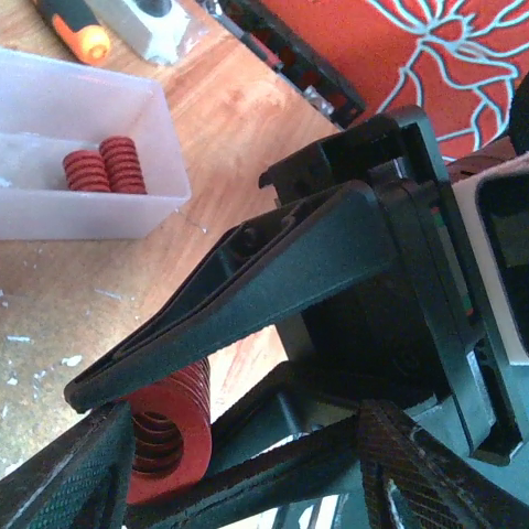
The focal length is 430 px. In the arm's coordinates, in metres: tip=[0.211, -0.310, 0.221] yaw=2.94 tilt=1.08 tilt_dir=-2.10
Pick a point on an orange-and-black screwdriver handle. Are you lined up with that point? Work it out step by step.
Orange-and-black screwdriver handle: pixel (72, 19)
Going straight down, the gripper lands at: (228, 426)
Offset right in the image ≈ -0.074 m
Offset up in the image ≈ 0.352 m
Image right, in the arm's axes = (cos(yaw), sin(yaw)) = (cos(2.94), sin(2.94)) = (-0.980, 0.200)
Image up, in the arm's axes = (-sin(yaw), cos(yaw)) = (-0.200, -0.980)
Move = offset right * image right + offset up * image up = -0.074 * (-0.980, 0.200) + 0.352 * (-0.200, -0.980) = (0.002, -0.360) m
Target = tip + move = (0.211, -0.310) + (0.002, -0.360) = (0.213, -0.670) m
Distance to move = sqrt(0.002^2 + (-0.360)^2) = 0.360 m
Lined up (within 0.02 m)? 0.360 >= 0.02, so no
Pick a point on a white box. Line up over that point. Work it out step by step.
White box: pixel (18, 109)
Going straight down, the gripper lands at: (228, 426)
Offset right in the image ≈ -0.088 m
Offset up in the image ≈ 0.239 m
Image right, in the arm's axes = (cos(yaw), sin(yaw)) = (cos(2.94), sin(2.94)) = (-0.980, 0.200)
Image up, in the arm's axes = (-sin(yaw), cos(yaw)) = (-0.200, -0.980)
Move = offset right * image right + offset up * image up = -0.088 * (-0.980, 0.200) + 0.239 * (-0.200, -0.980) = (0.038, -0.252) m
Target = tip + move = (0.211, -0.310) + (0.038, -0.252) = (0.249, -0.562) m
Distance to move = sqrt(0.038^2 + (-0.252)^2) = 0.255 m
Lined up before the move (within 0.02 m)? 0.255 >= 0.02, so no
